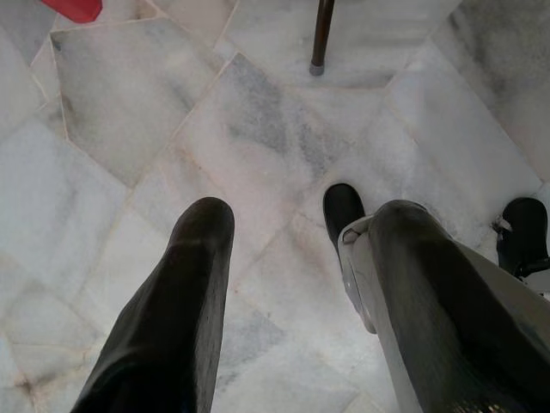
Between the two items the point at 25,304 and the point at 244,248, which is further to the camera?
the point at 25,304

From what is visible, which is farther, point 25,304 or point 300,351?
point 25,304

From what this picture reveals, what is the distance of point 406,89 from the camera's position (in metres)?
0.61

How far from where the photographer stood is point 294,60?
24.46 inches

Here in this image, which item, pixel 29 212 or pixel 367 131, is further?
pixel 29 212

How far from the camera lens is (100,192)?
691mm

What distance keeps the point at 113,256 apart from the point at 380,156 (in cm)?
55.5

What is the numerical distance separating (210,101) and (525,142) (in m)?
0.56

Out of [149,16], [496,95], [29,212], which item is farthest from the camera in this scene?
[29,212]

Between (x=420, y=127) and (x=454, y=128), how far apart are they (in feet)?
0.19

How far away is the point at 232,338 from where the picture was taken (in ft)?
2.23

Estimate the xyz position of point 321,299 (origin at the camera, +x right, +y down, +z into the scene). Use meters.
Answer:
(0.087, 0.175, 0.649)

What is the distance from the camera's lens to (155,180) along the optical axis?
2.208 feet

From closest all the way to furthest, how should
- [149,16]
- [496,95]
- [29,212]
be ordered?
[496,95] → [149,16] → [29,212]

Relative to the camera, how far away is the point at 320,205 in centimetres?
63.9

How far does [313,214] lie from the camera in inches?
25.28

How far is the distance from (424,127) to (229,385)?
61.5 centimetres

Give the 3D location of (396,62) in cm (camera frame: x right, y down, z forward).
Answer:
(21.3, -25.2, 60.5)

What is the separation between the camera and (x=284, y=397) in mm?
676

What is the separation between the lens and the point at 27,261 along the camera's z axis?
72.9 centimetres

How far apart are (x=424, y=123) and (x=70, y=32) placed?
0.69m

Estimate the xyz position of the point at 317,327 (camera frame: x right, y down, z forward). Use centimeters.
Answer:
(8.0, 22.8, 65.4)

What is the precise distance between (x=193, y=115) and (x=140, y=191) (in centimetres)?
18.1
